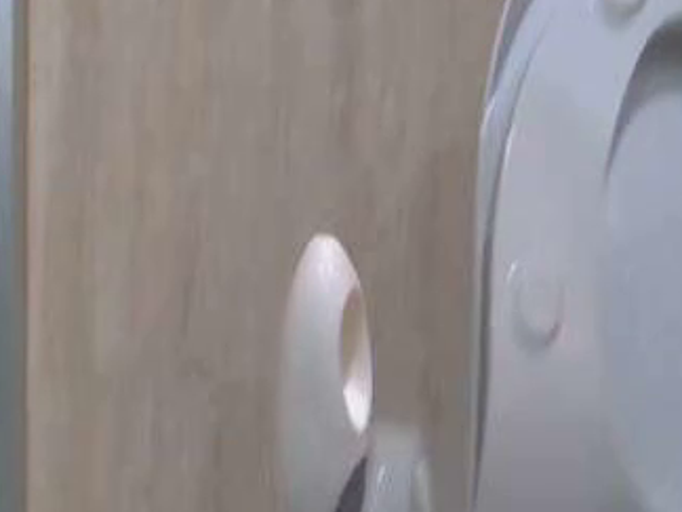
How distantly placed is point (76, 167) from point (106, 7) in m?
0.138

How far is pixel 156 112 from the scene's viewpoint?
77.8 cm

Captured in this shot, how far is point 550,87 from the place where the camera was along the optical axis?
1.791ft

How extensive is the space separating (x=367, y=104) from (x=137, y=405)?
1.231 feet

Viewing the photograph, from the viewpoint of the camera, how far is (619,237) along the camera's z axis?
1.910ft

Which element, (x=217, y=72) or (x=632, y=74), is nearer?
(x=632, y=74)

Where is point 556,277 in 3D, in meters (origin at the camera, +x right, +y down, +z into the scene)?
(0.151, 0.013, 0.502)

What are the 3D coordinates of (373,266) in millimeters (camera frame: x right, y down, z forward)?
(36, 11, 823)

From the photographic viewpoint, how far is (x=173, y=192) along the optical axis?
30.69 inches

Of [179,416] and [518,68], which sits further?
[179,416]

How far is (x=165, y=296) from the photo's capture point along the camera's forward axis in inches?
30.50

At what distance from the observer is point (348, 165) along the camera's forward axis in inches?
32.37

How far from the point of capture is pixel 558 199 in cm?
52.1

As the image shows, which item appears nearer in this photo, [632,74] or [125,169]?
[632,74]

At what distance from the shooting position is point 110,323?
761 mm

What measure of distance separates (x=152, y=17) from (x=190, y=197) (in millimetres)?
155

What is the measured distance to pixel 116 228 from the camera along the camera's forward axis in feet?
2.511

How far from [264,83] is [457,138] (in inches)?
9.28

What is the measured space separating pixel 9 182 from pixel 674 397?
673 mm

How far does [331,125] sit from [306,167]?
47 mm

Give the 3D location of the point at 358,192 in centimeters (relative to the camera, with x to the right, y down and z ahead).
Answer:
(1.8, -5.4, 82.5)
